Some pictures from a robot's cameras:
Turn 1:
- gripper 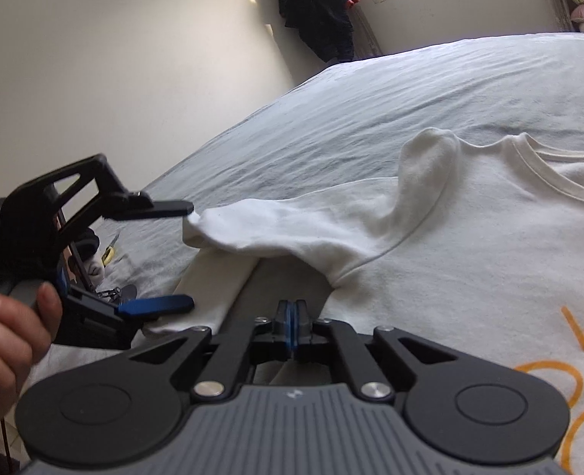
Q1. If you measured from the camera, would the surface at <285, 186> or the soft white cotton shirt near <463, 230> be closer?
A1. The soft white cotton shirt near <463, 230>, it seems.

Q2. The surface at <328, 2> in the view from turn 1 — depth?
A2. It's 1601 millimeters away.

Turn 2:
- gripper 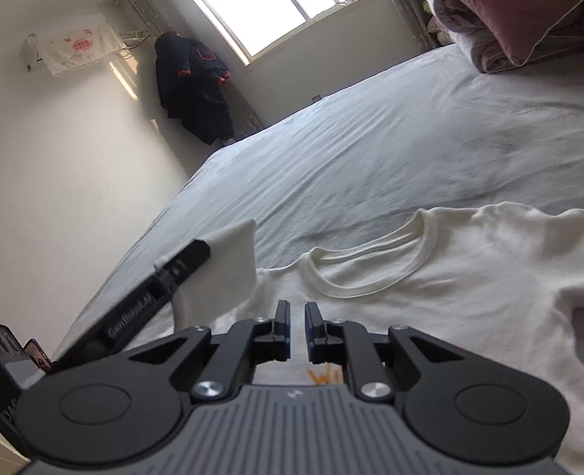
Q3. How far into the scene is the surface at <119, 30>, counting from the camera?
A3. Around 1726 millimeters.

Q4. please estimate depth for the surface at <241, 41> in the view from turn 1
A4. Roughly 1704 millimeters from the viewpoint.

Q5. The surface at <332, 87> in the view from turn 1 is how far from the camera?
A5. Roughly 919 millimeters.

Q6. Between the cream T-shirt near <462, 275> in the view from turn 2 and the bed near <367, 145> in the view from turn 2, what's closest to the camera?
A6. The cream T-shirt is in front.

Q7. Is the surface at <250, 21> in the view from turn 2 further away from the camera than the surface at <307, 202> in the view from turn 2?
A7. Yes.

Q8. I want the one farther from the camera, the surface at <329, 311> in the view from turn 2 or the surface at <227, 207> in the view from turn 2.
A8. It would be the surface at <227, 207> in the view from turn 2.

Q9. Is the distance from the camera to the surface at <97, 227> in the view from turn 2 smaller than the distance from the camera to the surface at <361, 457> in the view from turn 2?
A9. No.

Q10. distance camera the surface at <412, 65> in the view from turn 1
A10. Its depth is about 655 millimeters.

